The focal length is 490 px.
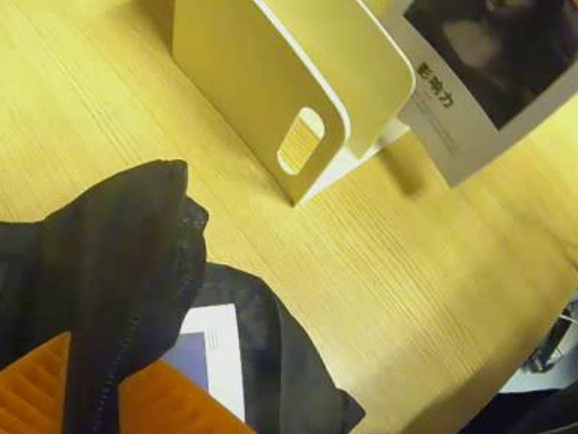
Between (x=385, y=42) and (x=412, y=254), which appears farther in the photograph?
(x=412, y=254)

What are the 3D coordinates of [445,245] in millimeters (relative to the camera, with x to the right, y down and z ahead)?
(167, 36, 485)

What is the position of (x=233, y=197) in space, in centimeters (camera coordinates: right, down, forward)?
(-4.9, -2.0, 42.5)

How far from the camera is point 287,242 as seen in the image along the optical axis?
42.7cm

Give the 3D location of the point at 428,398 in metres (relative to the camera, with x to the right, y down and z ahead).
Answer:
(0.154, 0.195, 0.429)

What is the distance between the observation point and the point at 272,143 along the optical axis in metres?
0.405

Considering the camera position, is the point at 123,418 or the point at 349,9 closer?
the point at 123,418

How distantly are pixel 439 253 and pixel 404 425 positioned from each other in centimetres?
18.8

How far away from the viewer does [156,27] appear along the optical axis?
0.467 meters

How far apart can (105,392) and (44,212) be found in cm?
30.9

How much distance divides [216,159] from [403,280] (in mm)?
221

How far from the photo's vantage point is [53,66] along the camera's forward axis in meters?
0.413

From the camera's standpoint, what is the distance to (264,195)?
43.5 cm

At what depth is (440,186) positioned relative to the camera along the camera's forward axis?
508mm

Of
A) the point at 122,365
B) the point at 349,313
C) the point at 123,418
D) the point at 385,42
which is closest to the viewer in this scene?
the point at 123,418

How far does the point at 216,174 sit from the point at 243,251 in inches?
3.24

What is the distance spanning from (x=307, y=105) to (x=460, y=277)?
0.904ft

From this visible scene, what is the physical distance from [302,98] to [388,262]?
20.7 cm

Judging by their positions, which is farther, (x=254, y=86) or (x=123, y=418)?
(x=254, y=86)

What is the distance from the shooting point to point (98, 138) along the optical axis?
40.2 cm

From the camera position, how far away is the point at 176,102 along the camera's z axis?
0.441 m

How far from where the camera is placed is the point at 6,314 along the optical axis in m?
0.279

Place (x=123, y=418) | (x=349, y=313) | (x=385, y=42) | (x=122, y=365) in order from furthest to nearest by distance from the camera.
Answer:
(x=349, y=313)
(x=385, y=42)
(x=122, y=365)
(x=123, y=418)
